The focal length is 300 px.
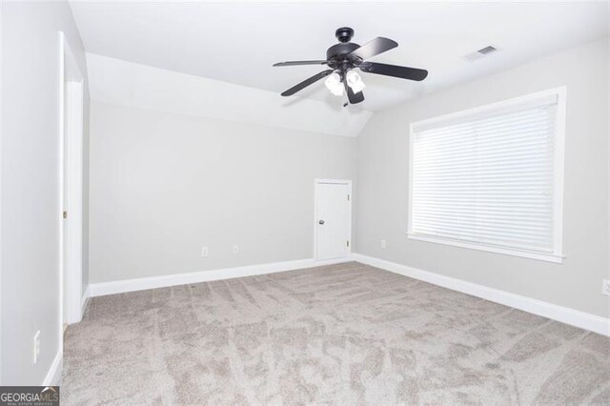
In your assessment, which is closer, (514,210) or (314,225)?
(514,210)

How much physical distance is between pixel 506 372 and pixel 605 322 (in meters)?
1.45

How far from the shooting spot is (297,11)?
2.47m

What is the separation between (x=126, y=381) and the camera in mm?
2055

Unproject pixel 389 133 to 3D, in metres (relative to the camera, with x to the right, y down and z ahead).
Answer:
(1.44, -1.18, 5.15)

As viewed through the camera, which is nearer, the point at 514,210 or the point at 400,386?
the point at 400,386

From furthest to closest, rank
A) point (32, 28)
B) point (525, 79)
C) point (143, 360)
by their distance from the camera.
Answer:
point (525, 79) → point (143, 360) → point (32, 28)

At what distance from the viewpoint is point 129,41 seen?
299cm

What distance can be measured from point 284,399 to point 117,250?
10.2 ft

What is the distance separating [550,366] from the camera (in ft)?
7.54

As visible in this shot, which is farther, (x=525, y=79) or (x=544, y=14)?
(x=525, y=79)

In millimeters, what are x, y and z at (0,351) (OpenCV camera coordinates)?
(-1262, 614, 1253)

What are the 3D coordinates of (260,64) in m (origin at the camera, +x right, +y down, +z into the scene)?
(-0.51, -1.59, 3.47)

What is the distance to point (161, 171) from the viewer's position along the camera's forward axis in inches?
163

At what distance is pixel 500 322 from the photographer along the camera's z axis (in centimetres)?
308

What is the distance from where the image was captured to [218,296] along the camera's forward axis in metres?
3.77

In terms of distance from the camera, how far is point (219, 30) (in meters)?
2.77

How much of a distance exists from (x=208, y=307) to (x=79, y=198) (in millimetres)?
1725

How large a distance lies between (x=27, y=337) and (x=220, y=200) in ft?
10.2

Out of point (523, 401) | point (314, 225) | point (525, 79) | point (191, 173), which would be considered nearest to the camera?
point (523, 401)

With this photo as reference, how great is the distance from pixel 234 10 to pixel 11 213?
209cm

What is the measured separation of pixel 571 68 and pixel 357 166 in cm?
334

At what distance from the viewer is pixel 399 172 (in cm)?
498
